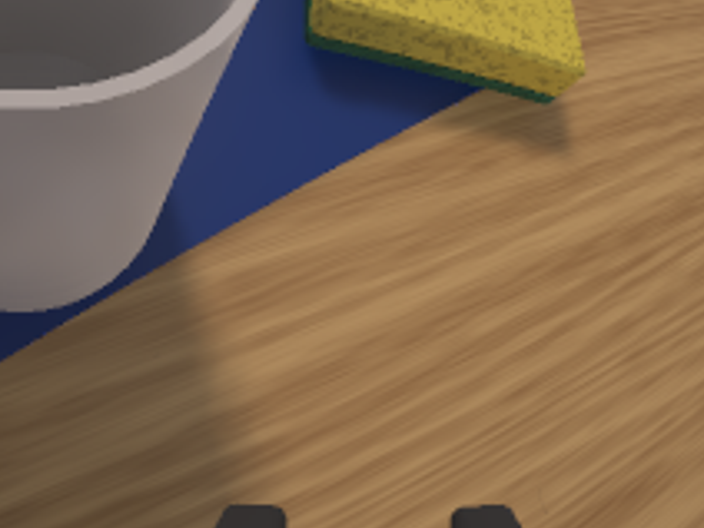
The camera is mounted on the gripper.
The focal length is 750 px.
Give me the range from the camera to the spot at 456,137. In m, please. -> 0.266 meters.
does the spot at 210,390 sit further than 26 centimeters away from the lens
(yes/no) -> No.
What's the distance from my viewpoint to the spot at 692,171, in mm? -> 320 millimeters.
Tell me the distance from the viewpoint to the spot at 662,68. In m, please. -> 0.337 meters.
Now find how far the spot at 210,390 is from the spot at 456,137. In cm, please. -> 12.9 centimeters.
